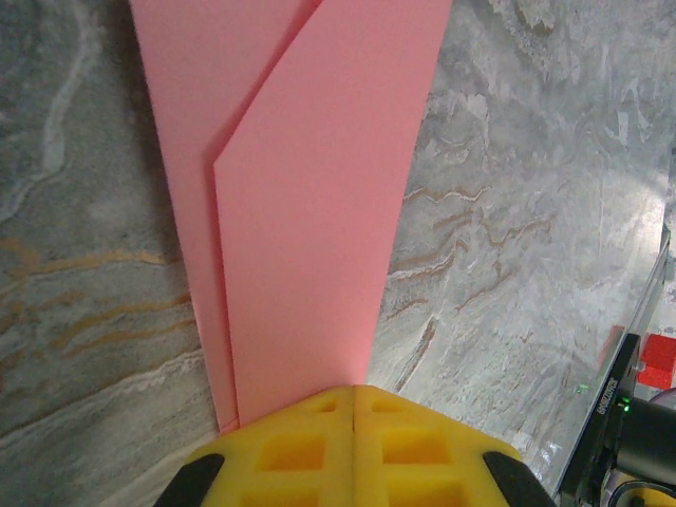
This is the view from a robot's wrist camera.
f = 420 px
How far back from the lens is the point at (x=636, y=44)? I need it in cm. 25.4 cm
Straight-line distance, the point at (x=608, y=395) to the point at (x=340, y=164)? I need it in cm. 37.1 cm
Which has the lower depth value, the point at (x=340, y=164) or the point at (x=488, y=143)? the point at (x=340, y=164)
